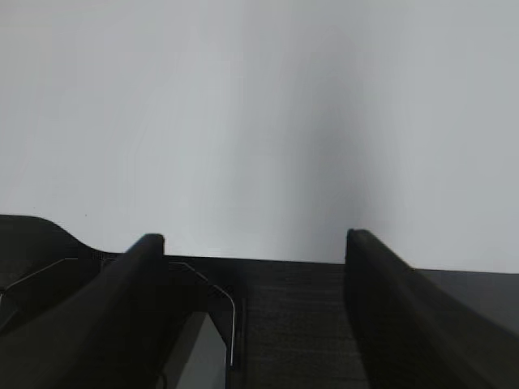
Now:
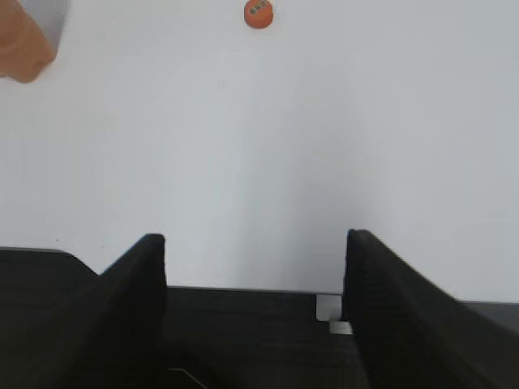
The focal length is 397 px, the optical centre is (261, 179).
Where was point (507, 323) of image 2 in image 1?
[503, 295]
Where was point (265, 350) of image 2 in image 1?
hidden
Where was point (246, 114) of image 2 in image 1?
[243, 62]
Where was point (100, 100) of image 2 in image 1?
[69, 43]
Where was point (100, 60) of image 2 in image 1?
out of view
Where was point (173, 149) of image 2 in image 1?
[159, 106]
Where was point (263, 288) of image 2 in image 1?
[260, 260]
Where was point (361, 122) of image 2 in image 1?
[378, 74]
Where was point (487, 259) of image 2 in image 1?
[496, 234]
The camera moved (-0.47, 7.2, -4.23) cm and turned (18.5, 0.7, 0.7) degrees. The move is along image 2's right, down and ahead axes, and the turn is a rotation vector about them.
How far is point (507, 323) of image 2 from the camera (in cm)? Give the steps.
In image 1: (503, 295)
Lens distortion: small
Corrected for the turn = (503, 295) rotated by (-18.5, -0.7, -0.7) degrees = (538, 449)
Disparity in y = 449 - 323 = 126 px
Pixels from centre = 449 - 179 = 270 px
Depth = (focal length · move down - pixels from centre · move ahead) / disparity = (397 · 7.2 - 270 · (-4.23)) / 126 = (2858.4 - (-1142.1)) / 126 = 4000.5 / 126 = 31.8 cm
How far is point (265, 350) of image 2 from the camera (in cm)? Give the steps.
In image 1: hidden, so can't triangulate
Depth by eye ≈ 104.8 cm
